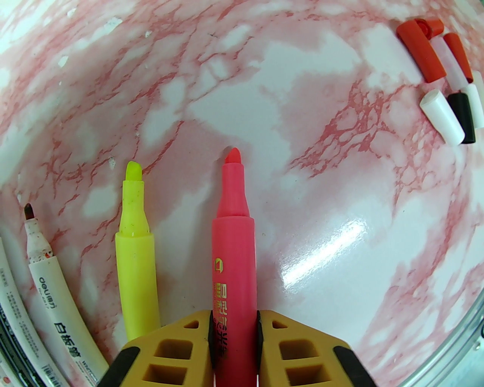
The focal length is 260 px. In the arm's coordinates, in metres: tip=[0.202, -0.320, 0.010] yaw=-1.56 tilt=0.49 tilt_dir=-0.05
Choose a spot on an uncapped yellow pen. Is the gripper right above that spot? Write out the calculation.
Uncapped yellow pen: at (134, 245)
Spot straight below the gripper: (221, 312)
Error right in the image: about -0.031 m
Error up in the image: about 0.028 m
Image right, in the arm's axes = (cos(yaw), sin(yaw)) = (cos(-1.56), sin(-1.56)) = (0.011, -1.000)
Image up, in the arm's axes = (-sin(yaw), cos(yaw)) = (1.000, 0.011)
Move = error right * image right + error up * image up = -0.031 * (0.011, -1.000) + 0.028 * (1.000, 0.011) = (0.028, 0.031) m
Goal = tip + move = (0.202, -0.320) + (0.028, 0.031) = (0.230, -0.289) m
Distance to move = sqrt(0.028^2 + 0.031^2) = 0.042 m
Lined up (within 0.02 m)? 0.042 >= 0.02, so no
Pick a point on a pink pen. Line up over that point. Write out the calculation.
Pink pen: at (232, 234)
Spot straight below the gripper: (221, 312)
Error right in the image: about 0.003 m
Error up in the image: about 0.033 m
Image right, in the arm's axes = (cos(yaw), sin(yaw)) = (cos(-1.56), sin(-1.56)) = (0.011, -1.000)
Image up, in the arm's axes = (-sin(yaw), cos(yaw)) = (1.000, 0.011)
Move = error right * image right + error up * image up = 0.003 * (0.011, -1.000) + 0.033 * (1.000, 0.011) = (0.033, -0.003) m
Goal = tip + move = (0.202, -0.320) + (0.033, -0.003) = (0.235, -0.323) m
Distance to move = sqrt(0.033^2 + (-0.003)^2) = 0.033 m
Lined up already (within 0.02 m)? 0.033 >= 0.02, so no
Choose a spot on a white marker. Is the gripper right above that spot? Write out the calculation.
White marker: at (45, 272)
Spot straight below the gripper: (221, 312)
Error right in the image: about -0.075 m
Error up in the image: about 0.014 m
Image right, in the arm's axes = (cos(yaw), sin(yaw)) = (cos(-1.56), sin(-1.56)) = (0.011, -1.000)
Image up, in the arm's axes = (-sin(yaw), cos(yaw)) = (1.000, 0.011)
Move = error right * image right + error up * image up = -0.075 * (0.011, -1.000) + 0.014 * (1.000, 0.011) = (0.013, 0.075) m
Goal = tip + move = (0.202, -0.320) + (0.013, 0.075) = (0.215, -0.245) m
Distance to move = sqrt(0.013^2 + 0.075^2) = 0.076 m
Lined up (within 0.02 m)? 0.076 >= 0.02, so no
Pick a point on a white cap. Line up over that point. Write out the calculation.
White cap: at (442, 117)
Spot straight below the gripper: (221, 312)
Error right in the image: about 0.115 m
Error up in the image: about 0.087 m
Image right, in the arm's axes = (cos(yaw), sin(yaw)) = (cos(-1.56), sin(-1.56)) = (0.011, -1.000)
Image up, in the arm's axes = (-sin(yaw), cos(yaw)) = (1.000, 0.011)
Move = error right * image right + error up * image up = 0.115 * (0.011, -1.000) + 0.087 * (1.000, 0.011) = (0.088, -0.114) m
Goal = tip + move = (0.202, -0.320) + (0.088, -0.114) = (0.290, -0.434) m
Distance to move = sqrt(0.088^2 + (-0.114)^2) = 0.144 m
Lined up already (within 0.02 m)? 0.144 >= 0.02, so no
